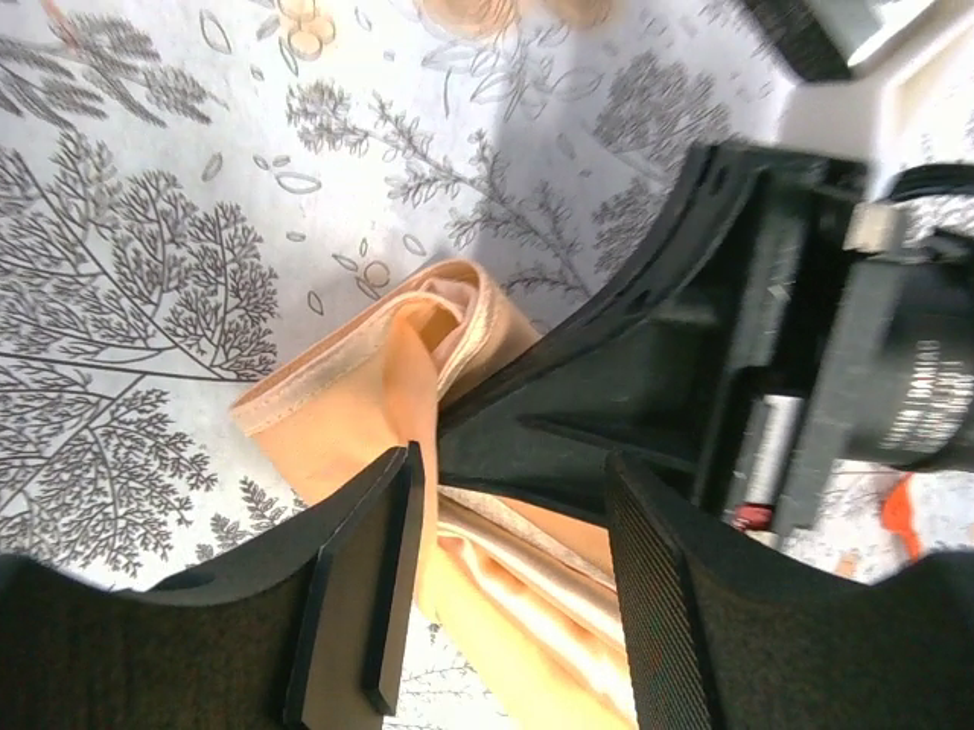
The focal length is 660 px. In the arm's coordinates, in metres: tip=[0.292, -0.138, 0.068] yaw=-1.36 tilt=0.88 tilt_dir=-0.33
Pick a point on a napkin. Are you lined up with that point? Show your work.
Napkin: pixel (359, 388)
Where the gripper would land if it went straight down: (409, 408)
Gap right in the image ≈ -0.021 m
Gap up in the image ≈ 0.011 m
Image right, in the arm's axes = (cos(yaw), sin(yaw)) = (cos(-1.36), sin(-1.36)) = (0.209, -0.978)
Image up, in the arm's axes = (-sin(yaw), cos(yaw)) = (0.978, 0.209)
Move = gap right × image right + gap up × image up = -0.021 × (0.209, -0.978) + 0.011 × (0.978, 0.209) = (0.006, 0.023) m
New position = tip + move = (0.292, -0.138) + (0.006, 0.023) = (0.298, -0.115) m
Distance to move = √(0.006² + 0.023²) = 0.024 m
Lined up (within 0.02 m)? 0.024 ≥ 0.02, so no
